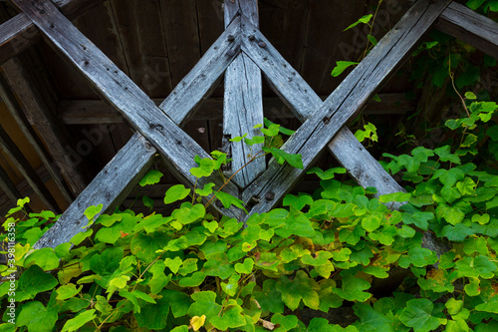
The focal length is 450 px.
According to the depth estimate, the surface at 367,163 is 4.3 ft from the camera.
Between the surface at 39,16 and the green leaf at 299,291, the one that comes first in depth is the green leaf at 299,291.
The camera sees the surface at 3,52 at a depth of 4.5 ft.
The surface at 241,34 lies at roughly 4.7 ft from the camera.
